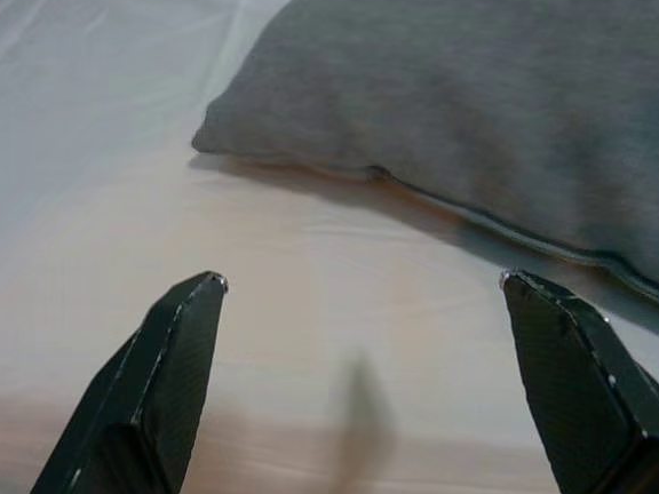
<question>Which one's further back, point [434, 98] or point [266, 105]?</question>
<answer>point [266, 105]</answer>
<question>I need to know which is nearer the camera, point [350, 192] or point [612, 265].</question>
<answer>point [612, 265]</answer>
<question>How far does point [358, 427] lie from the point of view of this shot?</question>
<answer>~19.5 cm</answer>
